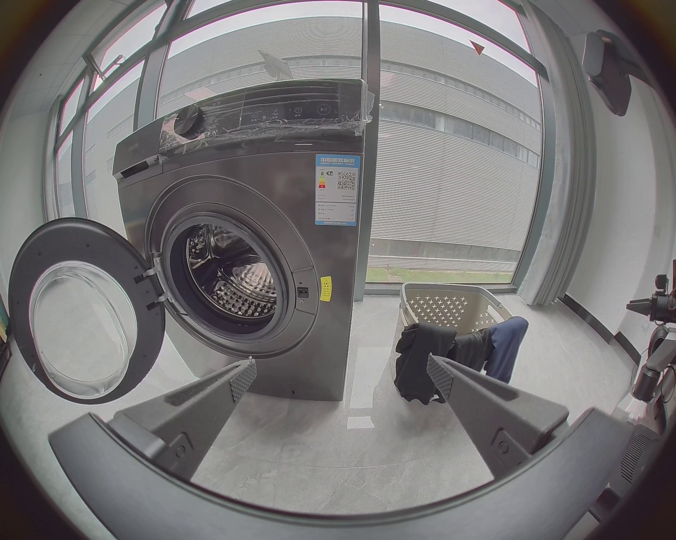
Which is further off, pixel (443, 204) or pixel (383, 365)?
Answer:
Pixel (443, 204)
Which is further off, pixel (490, 287) or pixel (392, 420)?
Answer:
Pixel (490, 287)
Which is further off, pixel (314, 184) or pixel (431, 256)?
Answer:
Pixel (431, 256)
What's the z-distance of pixel (390, 294) from the camera? In millimetres, please. No need to be exact.
Answer:
~1196 mm
In the actual world, pixel (390, 294) is how far from pixel (431, 256)? In millimetres, please. No need to be exact.
Answer:
~390 mm
